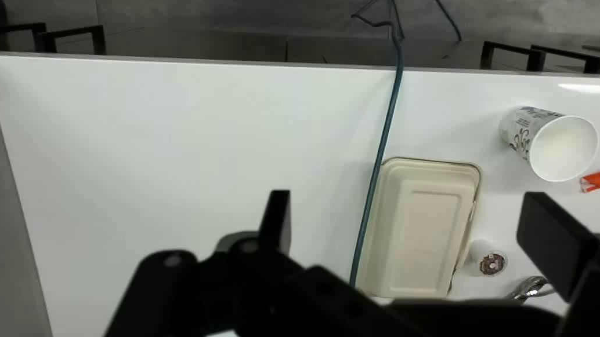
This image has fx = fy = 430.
- From the camera, how far is the upright paper cup? Report lengths in metres. No need to be exact.
= 0.52
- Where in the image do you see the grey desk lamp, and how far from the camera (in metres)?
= grey desk lamp not visible
- Do you have the tan box in sight?
= yes
- What's the depth to the table located at (x=182, y=145)? Report lengths in metres. No need to be exact.
= 0.61
- Can you tell how far the spot at pixel (x=452, y=296) is from the camera? Report lengths in metres. No need to be exact.
= 0.72
- What distance separates the spot at pixel (x=119, y=68) from the camera? Report lengths in metres. No need to be exact.
= 0.57
